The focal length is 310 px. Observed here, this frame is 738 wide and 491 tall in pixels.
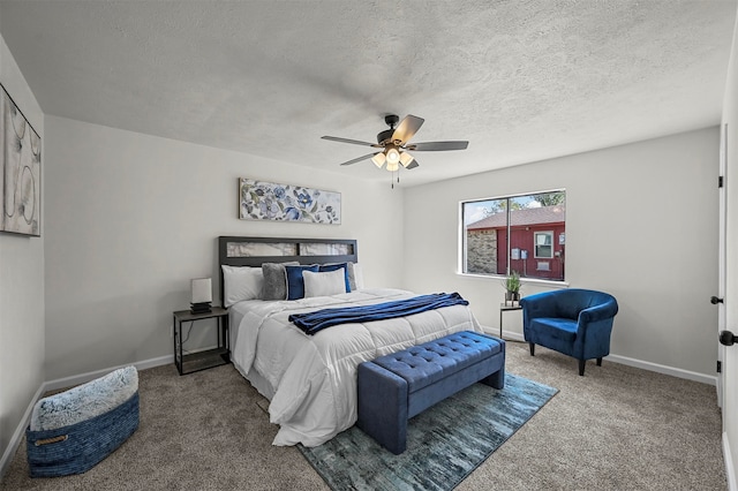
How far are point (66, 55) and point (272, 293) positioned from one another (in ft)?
8.42

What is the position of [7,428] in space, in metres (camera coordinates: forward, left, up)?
(1.92, 2.23, -1.13)

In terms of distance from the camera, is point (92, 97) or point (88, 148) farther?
point (88, 148)

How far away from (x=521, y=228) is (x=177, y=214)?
4.63 m

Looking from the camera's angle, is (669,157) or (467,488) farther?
(669,157)

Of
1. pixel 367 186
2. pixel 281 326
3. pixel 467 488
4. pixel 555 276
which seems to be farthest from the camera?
pixel 367 186

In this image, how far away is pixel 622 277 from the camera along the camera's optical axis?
360 centimetres

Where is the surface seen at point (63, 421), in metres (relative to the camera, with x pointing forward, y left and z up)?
(1.83, 1.79, -1.03)

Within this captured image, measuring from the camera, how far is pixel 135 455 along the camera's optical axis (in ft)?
6.56

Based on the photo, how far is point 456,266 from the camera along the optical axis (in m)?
5.34

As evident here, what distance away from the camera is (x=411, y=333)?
2.71m

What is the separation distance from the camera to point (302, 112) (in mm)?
2773

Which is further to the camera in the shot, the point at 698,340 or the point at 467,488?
the point at 698,340

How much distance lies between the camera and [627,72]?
6.94ft

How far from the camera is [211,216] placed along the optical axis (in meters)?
3.81

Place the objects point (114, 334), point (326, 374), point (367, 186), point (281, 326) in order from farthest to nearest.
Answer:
1. point (367, 186)
2. point (114, 334)
3. point (281, 326)
4. point (326, 374)

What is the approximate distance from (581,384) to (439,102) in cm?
297

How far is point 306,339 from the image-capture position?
2.37 meters

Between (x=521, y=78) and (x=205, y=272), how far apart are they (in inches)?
147

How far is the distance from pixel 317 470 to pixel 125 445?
1356 millimetres

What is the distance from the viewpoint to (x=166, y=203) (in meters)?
3.49

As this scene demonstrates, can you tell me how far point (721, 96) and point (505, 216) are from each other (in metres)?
2.58

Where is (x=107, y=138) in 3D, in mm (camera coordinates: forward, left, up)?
(3141, 2633, 1075)
